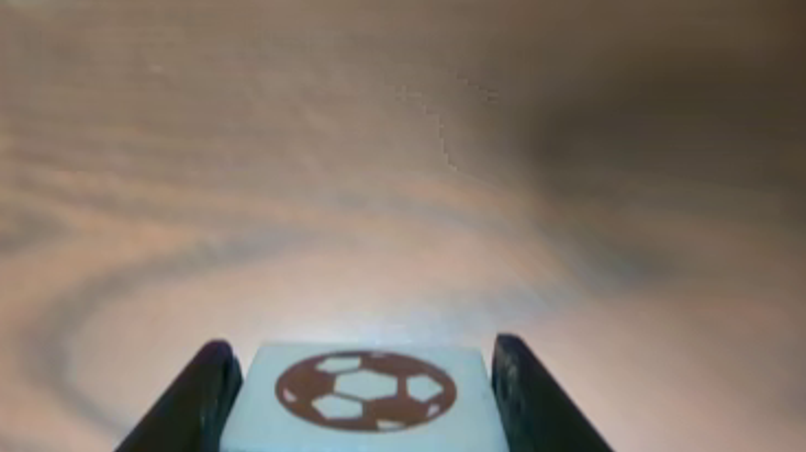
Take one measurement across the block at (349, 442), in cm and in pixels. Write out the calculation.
Actual span ~ 2.9 cm
Edges: (222, 442), (506, 442)
Span in pixels = 506 - 222 = 284 px
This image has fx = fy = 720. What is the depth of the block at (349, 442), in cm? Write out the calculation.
Depth = focal length * actual span / span in pixels = 720 * 2.9 / 284 = 7.4 cm
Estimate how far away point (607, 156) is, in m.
0.204
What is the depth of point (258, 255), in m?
0.225
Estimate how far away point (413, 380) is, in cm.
8.6
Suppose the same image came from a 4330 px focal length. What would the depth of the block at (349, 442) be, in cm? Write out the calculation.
Depth = focal length * actual span / span in pixels = 4330 * 2.9 / 284 = 44.2 cm
